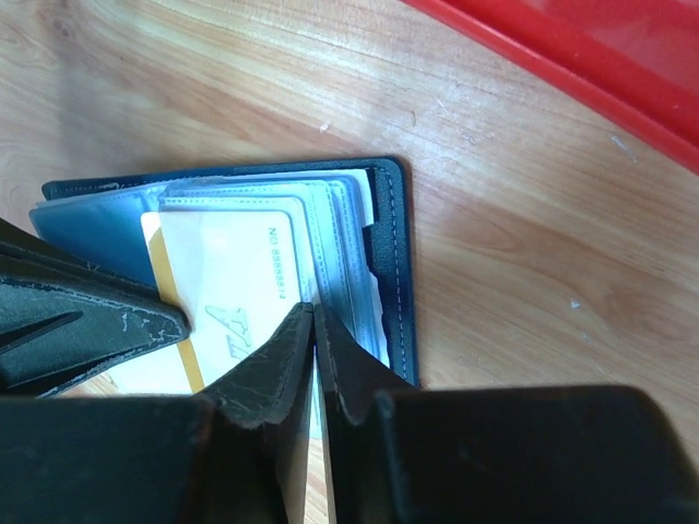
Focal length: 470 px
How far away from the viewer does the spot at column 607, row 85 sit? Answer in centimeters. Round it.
7 cm
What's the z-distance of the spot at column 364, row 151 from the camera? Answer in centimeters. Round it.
14 cm
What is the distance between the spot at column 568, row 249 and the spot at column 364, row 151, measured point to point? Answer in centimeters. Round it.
6 cm
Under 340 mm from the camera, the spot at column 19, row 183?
yep
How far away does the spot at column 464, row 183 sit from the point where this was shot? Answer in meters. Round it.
0.12 m
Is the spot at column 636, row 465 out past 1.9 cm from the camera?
yep
